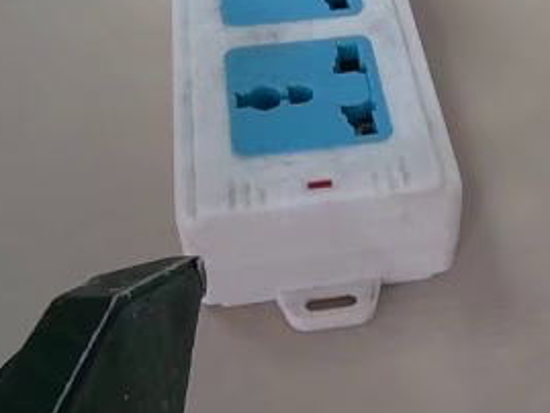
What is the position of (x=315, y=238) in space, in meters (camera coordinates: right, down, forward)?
(0.009, 0.007, 0.168)

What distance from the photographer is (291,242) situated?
16.8cm

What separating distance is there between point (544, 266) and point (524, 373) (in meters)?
0.030

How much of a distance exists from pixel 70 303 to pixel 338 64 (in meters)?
0.125

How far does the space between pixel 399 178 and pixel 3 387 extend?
10.9cm

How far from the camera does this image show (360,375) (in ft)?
0.578

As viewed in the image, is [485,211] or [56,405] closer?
[56,405]

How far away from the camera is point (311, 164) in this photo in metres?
0.168

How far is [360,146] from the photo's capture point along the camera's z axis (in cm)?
17.1

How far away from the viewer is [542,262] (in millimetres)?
192

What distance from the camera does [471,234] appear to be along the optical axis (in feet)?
0.653

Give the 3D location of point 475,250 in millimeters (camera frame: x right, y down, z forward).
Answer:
(49, 11, 196)

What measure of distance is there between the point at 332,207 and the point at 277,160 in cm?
1.6

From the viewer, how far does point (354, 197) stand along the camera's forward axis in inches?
6.40

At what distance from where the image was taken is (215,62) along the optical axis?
19.0 centimetres

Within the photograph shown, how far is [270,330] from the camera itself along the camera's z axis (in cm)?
18.5

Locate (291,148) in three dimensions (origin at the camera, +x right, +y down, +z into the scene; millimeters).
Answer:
(4, -12, 171)

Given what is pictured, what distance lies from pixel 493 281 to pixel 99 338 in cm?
13.4

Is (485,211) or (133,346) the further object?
(485,211)
